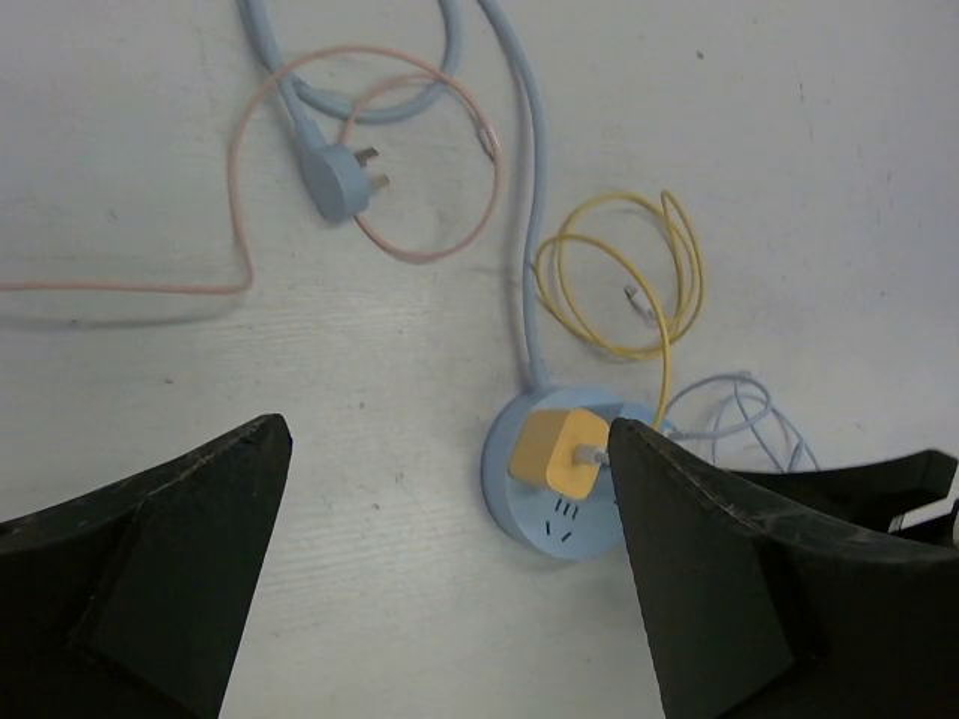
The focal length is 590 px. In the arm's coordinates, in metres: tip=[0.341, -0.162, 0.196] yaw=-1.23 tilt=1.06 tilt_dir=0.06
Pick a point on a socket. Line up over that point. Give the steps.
Socket: pixel (562, 525)
Going straight down, the gripper lands at: (308, 430)
Error right in the picture ≈ 0.137 m
Error up in the picture ≈ -0.053 m
Picture right, in the arm's axes = (cos(yaw), sin(yaw)) = (cos(-1.23), sin(-1.23)) = (0.334, -0.942)
Picture up, in the arm's axes = (-sin(yaw), cos(yaw)) = (0.942, 0.334)
Move = error right * picture right + error up * picture up = 0.137 * (0.334, -0.942) + (-0.053) * (0.942, 0.334) = (-0.004, -0.147) m
New position = tip + move = (0.341, -0.162) + (-0.004, -0.147) = (0.337, -0.309) m
Length of the move = sqrt((-0.004)^2 + (-0.147)^2) = 0.147 m
Lined up to begin with (within 0.02 m)? 0.147 >= 0.02, so no
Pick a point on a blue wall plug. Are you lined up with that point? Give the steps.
Blue wall plug: pixel (333, 177)
Going straight down, the gripper lands at: (308, 430)
Error right in the picture ≈ 0.002 m
Error up in the picture ≈ 0.126 m
Picture right, in the arm's axes = (cos(yaw), sin(yaw)) = (cos(-1.23), sin(-1.23)) = (0.334, -0.942)
Picture up, in the arm's axes = (-sin(yaw), cos(yaw)) = (0.942, 0.334)
Move = error right * picture right + error up * picture up = 0.002 * (0.334, -0.942) + 0.126 * (0.942, 0.334) = (0.119, 0.040) m
New position = tip + move = (0.341, -0.162) + (0.119, 0.040) = (0.460, -0.122) m
Length of the move = sqrt(0.119^2 + 0.040^2) = 0.126 m
Lined up (within 0.02 m)? 0.126 >= 0.02, so no
